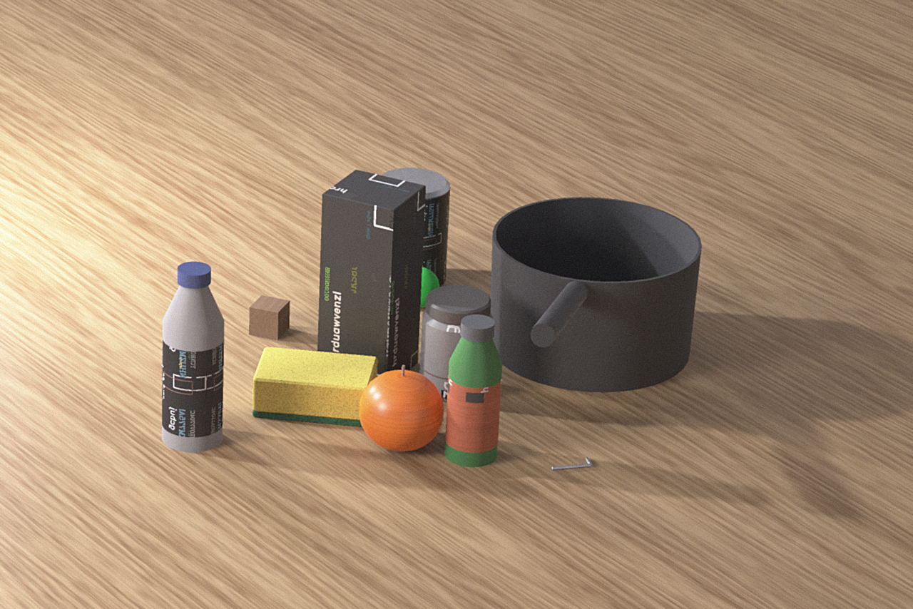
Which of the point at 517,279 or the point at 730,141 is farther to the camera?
the point at 730,141

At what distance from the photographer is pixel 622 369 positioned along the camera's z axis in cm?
309.6

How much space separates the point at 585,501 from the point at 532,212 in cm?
40.5

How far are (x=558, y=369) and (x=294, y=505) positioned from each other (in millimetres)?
343

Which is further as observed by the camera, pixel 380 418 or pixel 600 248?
pixel 600 248

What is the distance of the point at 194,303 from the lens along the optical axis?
2.907 metres

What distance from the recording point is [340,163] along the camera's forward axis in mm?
3575

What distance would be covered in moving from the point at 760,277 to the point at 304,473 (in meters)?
0.640

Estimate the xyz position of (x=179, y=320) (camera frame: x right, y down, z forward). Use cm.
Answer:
(-24.5, 1.4, 291.0)

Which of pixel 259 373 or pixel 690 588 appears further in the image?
pixel 259 373

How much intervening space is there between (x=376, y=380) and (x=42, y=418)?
0.310m

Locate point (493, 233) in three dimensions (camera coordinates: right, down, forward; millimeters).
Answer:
(35, -68, 3142)

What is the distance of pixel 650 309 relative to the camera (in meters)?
3.078

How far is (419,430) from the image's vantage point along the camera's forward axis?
2944mm

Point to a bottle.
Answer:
(192, 364)

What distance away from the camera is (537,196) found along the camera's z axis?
3518mm

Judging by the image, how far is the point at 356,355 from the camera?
3.060 meters

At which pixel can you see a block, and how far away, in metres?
[269, 317], 3.166 metres

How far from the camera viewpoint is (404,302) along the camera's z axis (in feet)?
10.102
